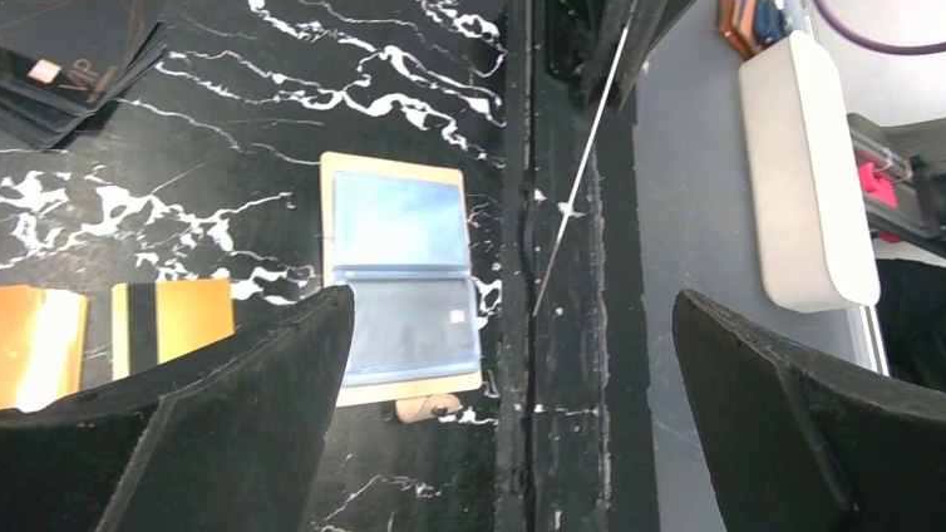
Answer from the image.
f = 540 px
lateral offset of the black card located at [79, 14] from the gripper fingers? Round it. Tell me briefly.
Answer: 23 centimetres to the left, approximately.
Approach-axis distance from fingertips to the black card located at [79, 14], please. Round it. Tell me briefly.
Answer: 19 centimetres in the pointing direction.
